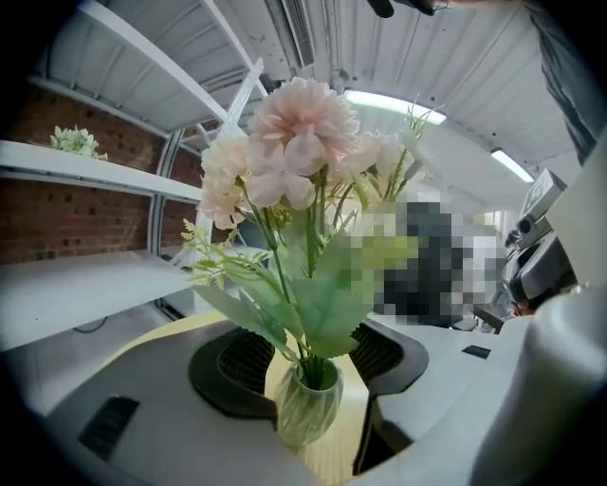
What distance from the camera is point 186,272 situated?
1.961 ft

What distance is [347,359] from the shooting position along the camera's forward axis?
222 mm

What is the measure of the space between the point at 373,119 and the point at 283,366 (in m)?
2.917

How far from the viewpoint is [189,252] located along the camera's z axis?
637 millimetres

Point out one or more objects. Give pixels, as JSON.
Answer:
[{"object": "small ribbed green glass vase", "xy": [308, 409]}, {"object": "blooms", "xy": [307, 137]}]

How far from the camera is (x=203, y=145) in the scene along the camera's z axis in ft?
2.851

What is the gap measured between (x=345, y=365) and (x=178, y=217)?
1.453 m

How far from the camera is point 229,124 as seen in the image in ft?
1.899

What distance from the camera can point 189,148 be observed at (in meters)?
0.830

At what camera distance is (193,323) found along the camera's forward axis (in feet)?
0.716

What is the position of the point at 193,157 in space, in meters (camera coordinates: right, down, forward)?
(-0.989, -0.747, 0.939)

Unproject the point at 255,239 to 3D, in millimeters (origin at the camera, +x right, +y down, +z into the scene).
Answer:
(-617, -39, 1664)

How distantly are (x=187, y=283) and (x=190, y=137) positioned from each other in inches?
39.11

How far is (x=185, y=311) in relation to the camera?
0.776m
